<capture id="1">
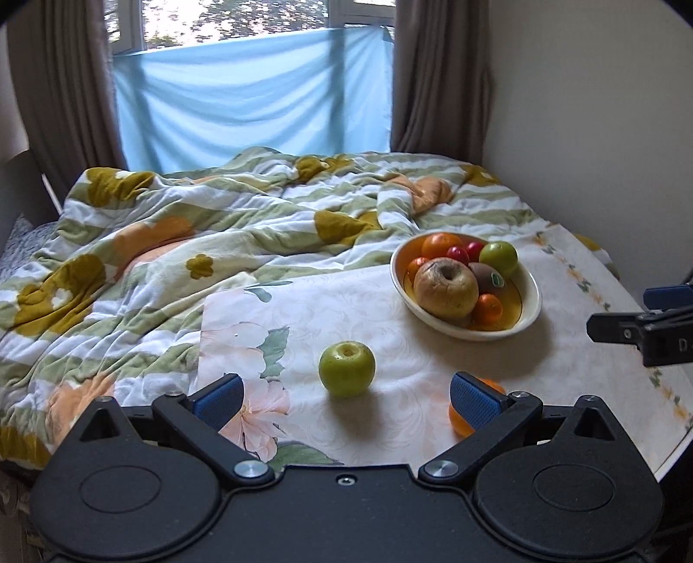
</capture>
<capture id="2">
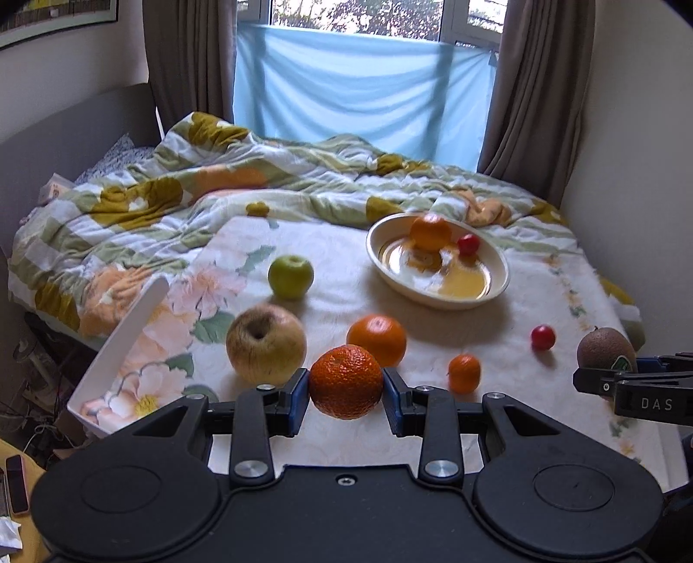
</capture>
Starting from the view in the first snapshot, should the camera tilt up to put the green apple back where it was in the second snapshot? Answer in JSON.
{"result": "no"}
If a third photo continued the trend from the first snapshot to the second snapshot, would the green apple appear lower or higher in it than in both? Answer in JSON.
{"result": "higher"}
